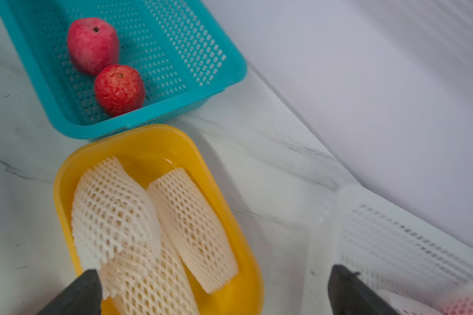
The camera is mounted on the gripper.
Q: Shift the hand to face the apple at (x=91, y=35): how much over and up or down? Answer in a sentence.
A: Pointing the fingers straight at the apple at (x=91, y=35) calls for a shift of 17.0 cm to the left and 6.5 cm up.
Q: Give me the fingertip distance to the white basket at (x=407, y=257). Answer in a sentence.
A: The straight-line distance between the gripper tips and the white basket at (x=407, y=257) is 43.1 cm.
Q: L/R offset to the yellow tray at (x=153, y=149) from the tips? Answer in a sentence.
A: The left/right gap between the gripper fingers and the yellow tray at (x=153, y=149) measures 8.7 cm to the left.
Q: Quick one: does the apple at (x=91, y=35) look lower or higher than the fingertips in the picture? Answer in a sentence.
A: In the picture, the apple at (x=91, y=35) appears higher than the fingertips.
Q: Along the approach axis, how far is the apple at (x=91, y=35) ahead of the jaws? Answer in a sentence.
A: The axial distance from the jaws to the apple at (x=91, y=35) is 29.7 cm.
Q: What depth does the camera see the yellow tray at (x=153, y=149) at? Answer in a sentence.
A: The depth of the yellow tray at (x=153, y=149) is 34.3 cm.
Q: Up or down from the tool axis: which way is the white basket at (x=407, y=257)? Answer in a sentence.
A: In the gripper's frame, pointing straight at the white basket at (x=407, y=257) requires the gripper to move down.
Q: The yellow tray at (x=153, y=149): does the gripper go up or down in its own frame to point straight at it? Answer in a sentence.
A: To aim directly at the yellow tray at (x=153, y=149), the end effector must shift, in its own frame, down.
